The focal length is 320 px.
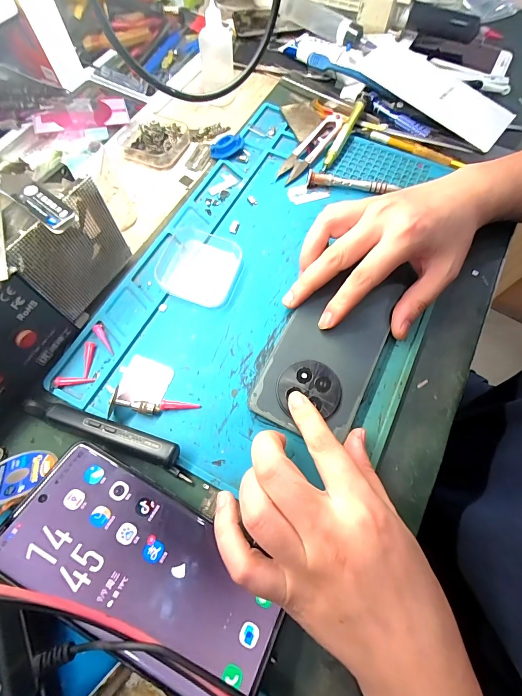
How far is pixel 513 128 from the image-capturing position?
1.181ft

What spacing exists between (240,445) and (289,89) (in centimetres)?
41.0

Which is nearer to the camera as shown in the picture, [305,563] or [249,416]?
[305,563]

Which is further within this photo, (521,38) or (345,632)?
(521,38)

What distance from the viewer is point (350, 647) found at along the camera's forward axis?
158mm

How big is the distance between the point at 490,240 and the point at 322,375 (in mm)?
219

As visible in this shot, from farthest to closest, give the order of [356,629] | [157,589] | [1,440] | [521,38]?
[521,38], [1,440], [157,589], [356,629]

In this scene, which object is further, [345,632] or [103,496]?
[103,496]

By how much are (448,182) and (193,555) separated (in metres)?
0.333

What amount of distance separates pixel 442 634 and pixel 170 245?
1.053 feet

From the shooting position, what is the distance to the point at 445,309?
27.7 centimetres

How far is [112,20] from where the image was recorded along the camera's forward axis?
1.306 feet

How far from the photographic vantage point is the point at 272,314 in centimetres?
27.5

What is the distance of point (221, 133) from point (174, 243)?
163mm

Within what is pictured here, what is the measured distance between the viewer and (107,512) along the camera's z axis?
0.196 meters

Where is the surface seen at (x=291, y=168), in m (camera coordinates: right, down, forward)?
(0.031, -0.185, 0.334)

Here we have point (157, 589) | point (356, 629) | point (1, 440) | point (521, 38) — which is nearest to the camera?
point (356, 629)

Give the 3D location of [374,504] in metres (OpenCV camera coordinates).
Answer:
(0.060, 0.083, 0.172)

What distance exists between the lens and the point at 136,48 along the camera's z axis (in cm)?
40.7

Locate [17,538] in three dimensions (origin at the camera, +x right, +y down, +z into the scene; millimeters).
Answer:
(-136, 106, 181)

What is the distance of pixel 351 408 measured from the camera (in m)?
0.240

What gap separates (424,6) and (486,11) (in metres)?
0.105

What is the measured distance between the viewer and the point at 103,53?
383 millimetres
